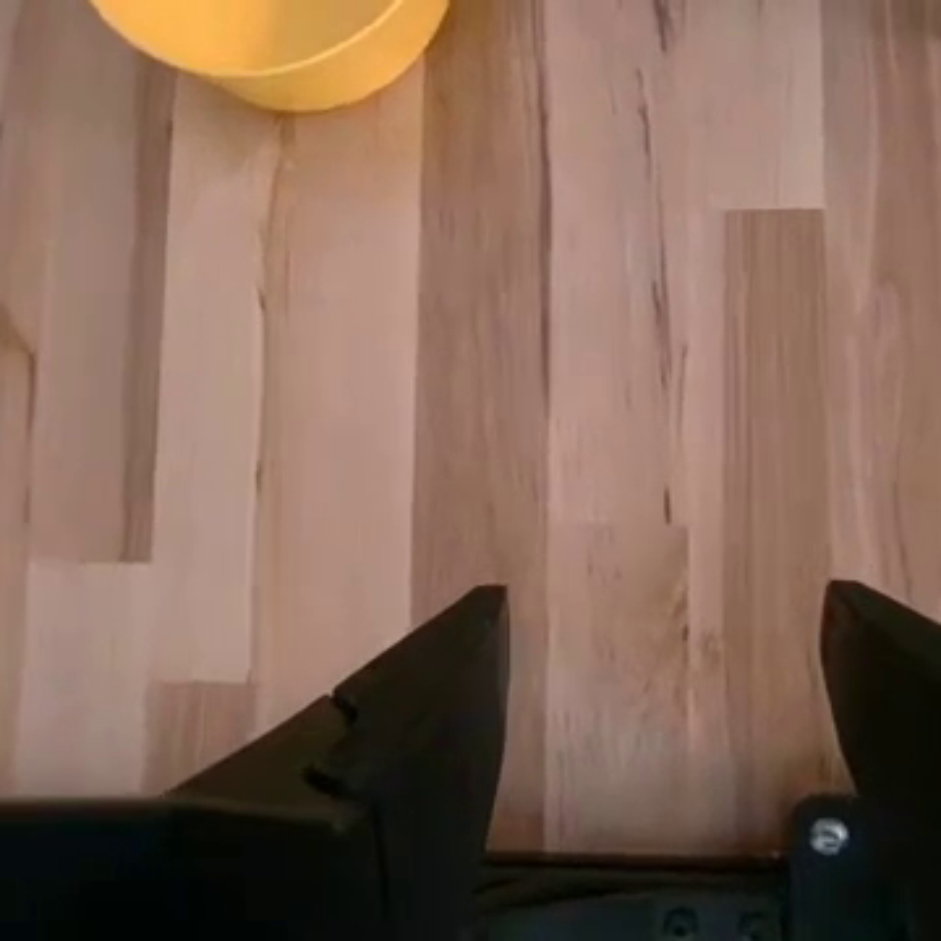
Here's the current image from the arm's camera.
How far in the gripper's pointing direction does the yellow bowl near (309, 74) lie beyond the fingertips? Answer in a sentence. Projected onto the approach axis, the distance from the fingertips to the yellow bowl near (309, 74) comes to 0.178 m.
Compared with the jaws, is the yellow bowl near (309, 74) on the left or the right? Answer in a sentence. Relative to my fingers, the yellow bowl near (309, 74) is on my left.
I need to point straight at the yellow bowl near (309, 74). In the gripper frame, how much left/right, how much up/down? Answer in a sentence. To center the yellow bowl near (309, 74) on the tool axis, the gripper moves 0.095 m to the left and 0.078 m up.
